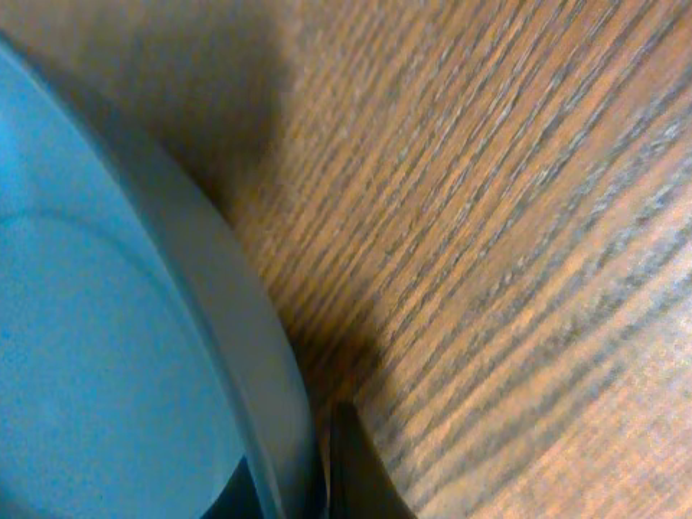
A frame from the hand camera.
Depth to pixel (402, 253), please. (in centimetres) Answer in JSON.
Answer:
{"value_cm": 10.1}
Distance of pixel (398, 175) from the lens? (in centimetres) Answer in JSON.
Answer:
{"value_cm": 10.0}
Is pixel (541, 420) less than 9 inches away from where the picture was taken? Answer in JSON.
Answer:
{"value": true}
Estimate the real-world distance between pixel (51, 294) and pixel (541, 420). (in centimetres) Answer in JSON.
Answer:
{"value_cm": 12.1}
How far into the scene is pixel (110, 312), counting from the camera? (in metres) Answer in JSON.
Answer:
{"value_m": 0.113}
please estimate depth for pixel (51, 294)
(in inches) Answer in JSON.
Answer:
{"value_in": 4.6}
